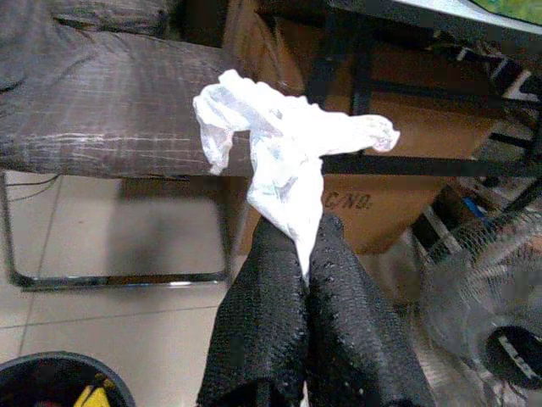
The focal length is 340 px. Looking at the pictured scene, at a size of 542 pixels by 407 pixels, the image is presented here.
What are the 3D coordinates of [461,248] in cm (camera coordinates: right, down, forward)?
(39.0, 10.2, 70.1)

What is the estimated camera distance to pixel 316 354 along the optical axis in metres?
0.058

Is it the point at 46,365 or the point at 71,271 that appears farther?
the point at 71,271

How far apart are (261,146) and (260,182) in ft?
0.034

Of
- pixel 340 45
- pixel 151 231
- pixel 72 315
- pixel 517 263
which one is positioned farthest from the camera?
pixel 151 231

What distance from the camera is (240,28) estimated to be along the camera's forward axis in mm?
923

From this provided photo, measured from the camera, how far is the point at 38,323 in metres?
0.714

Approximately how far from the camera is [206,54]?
0.771 metres

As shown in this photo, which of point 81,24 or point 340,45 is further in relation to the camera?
point 81,24

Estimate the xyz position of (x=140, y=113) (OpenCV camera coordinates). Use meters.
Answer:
(-0.222, -0.144, 0.569)

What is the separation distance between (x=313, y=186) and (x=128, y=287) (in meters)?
0.835

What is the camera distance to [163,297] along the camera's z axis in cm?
81.9

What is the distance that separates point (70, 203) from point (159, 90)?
48.3 cm

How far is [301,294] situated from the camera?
0.064m

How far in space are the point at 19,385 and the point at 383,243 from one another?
2.902 feet

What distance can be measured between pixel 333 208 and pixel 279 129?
753 mm

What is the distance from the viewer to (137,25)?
87.1 cm

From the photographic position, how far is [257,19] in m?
0.771

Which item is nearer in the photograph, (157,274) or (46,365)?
(46,365)

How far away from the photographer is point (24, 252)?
797 millimetres

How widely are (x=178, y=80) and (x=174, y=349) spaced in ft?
1.886

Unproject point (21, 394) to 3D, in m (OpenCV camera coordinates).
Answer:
(-0.354, 0.274, 0.479)

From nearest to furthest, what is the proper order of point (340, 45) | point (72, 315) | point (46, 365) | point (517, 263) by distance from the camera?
1. point (340, 45)
2. point (46, 365)
3. point (517, 263)
4. point (72, 315)
